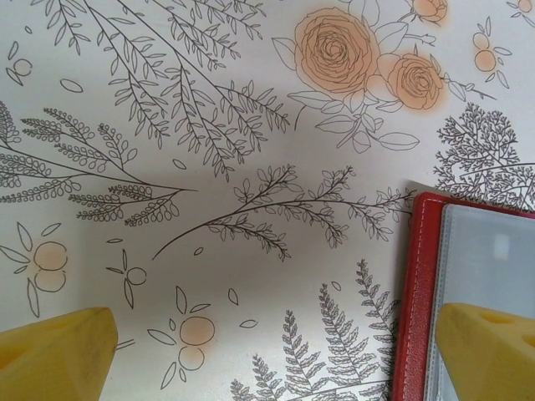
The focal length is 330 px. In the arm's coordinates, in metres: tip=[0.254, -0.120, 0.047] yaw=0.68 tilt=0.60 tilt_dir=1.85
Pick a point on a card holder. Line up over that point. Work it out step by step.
Card holder: at (485, 259)
Going straight down, the gripper lands at: (253, 297)
Gap right in the picture: about 0.100 m
Gap up in the picture: about 0.013 m
Picture right, in the arm's axes = (cos(yaw), sin(yaw)) = (cos(0.68), sin(0.68)) = (0.778, 0.629)
Picture up, in the arm's axes = (-sin(yaw), cos(yaw)) = (-0.629, 0.778)
Move = gap right * picture right + gap up * picture up = 0.100 * (0.778, 0.629) + 0.013 * (-0.629, 0.778) = (0.070, 0.073) m
Goal = tip + move = (0.254, -0.120) + (0.070, 0.073) = (0.324, -0.047) m
Length of the move = sqrt(0.070^2 + 0.073^2) = 0.101 m
Lined up before the move (within 0.02 m)? 0.101 >= 0.02, so no
